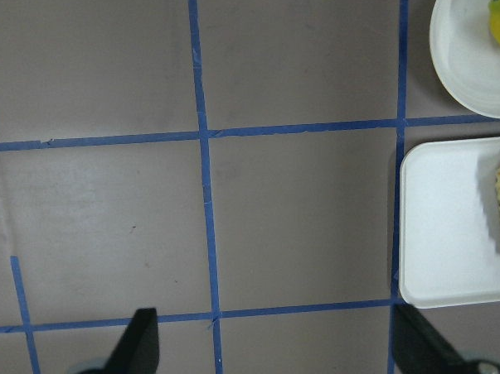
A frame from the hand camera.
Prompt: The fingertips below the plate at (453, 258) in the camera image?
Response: yes

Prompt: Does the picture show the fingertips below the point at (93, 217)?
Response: yes

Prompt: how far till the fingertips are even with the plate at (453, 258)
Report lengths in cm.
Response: 33.7

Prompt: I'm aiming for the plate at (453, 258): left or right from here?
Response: right

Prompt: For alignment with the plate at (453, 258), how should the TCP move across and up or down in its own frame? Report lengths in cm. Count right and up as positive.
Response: (26.1, -8.9)

